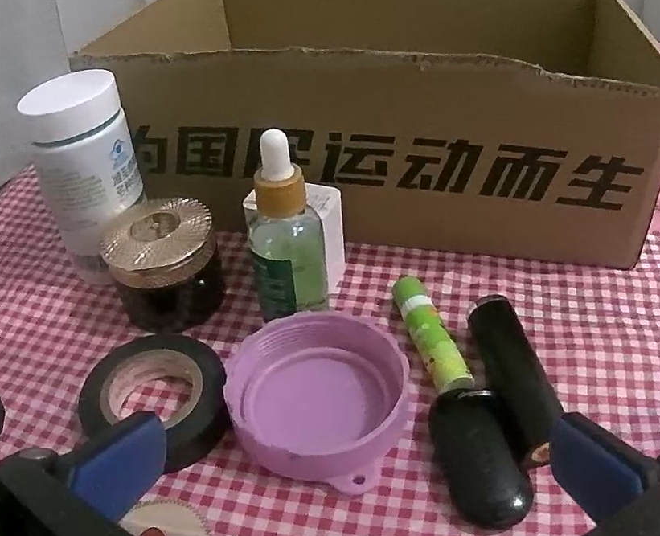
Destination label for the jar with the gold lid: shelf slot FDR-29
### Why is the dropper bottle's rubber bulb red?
It's actually white, not red.

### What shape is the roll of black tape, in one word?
Ring

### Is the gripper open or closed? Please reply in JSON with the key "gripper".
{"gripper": "open"}

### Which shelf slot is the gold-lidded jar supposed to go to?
The gold-lidded jar should go to shelf slot FDR-29.

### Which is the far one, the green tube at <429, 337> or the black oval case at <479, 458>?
My answer is the green tube.

